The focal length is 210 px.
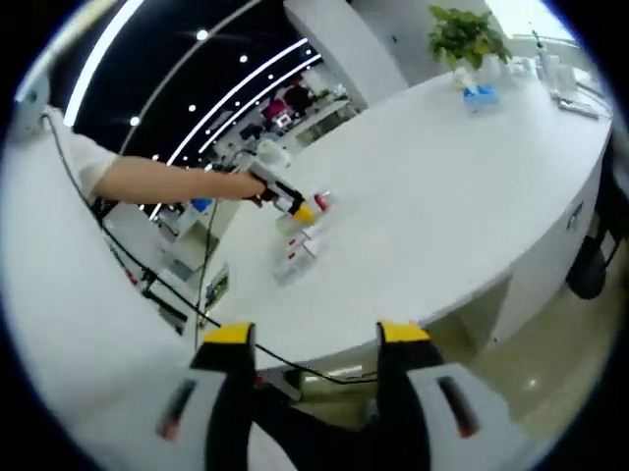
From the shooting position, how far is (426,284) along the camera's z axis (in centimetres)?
20.3

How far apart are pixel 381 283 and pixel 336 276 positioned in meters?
0.078

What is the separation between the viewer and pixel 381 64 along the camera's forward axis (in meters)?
1.882

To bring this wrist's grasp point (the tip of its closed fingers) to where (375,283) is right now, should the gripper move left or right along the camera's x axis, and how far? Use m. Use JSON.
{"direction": "right", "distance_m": 0.065}

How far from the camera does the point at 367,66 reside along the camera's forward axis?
192.0 centimetres

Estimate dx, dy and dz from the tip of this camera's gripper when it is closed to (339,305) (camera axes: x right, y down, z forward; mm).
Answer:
(20, 41, 133)

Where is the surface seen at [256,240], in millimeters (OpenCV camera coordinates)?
(-182, 23, 608)

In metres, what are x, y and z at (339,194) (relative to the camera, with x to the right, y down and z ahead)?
(0.056, -0.091, 0.477)

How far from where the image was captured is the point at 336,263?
324 mm

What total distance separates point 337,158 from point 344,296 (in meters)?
0.530

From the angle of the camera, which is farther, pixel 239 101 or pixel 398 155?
pixel 239 101

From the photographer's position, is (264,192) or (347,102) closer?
(264,192)

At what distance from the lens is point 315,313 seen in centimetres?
27.5

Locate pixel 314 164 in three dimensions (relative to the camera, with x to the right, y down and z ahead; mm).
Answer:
(-3, -274, 786)

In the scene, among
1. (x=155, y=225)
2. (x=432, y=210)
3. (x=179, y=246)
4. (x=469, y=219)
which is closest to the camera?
(x=469, y=219)

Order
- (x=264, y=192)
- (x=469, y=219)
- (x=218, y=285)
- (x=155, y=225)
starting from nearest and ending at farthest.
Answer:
(x=469, y=219), (x=264, y=192), (x=218, y=285), (x=155, y=225)

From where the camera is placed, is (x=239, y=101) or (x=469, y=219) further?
(x=239, y=101)

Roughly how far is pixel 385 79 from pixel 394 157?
252.3cm

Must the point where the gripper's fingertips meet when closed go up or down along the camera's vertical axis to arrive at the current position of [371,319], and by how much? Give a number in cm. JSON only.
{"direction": "down", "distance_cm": 4.5}

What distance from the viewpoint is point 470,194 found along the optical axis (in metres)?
0.234

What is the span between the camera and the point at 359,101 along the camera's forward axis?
7.936 feet

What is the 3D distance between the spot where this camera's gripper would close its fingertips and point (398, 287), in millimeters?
130

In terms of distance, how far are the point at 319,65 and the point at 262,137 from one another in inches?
135.66

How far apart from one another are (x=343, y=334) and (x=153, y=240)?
15.744ft

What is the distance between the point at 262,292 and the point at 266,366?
0.164m

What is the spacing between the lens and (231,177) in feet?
1.210

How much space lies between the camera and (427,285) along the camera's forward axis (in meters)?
0.201
